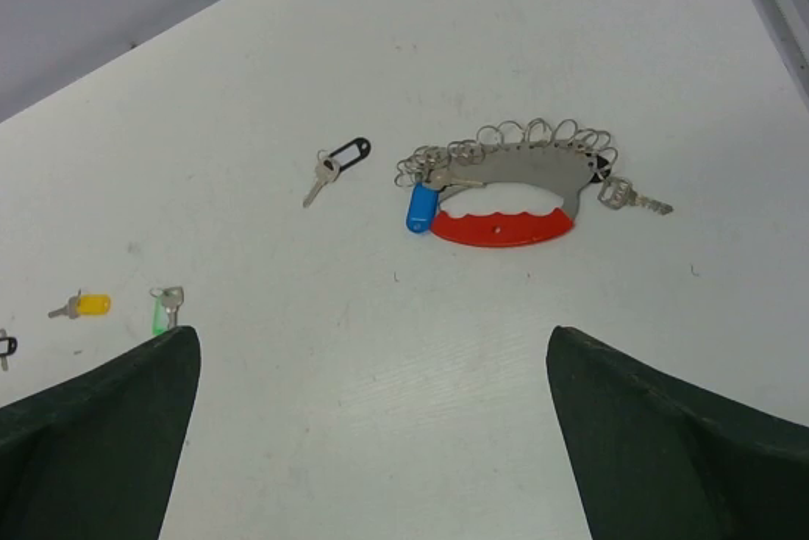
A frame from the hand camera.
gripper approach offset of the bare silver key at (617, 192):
24 centimetres
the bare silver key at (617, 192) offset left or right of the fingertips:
right: 18 centimetres
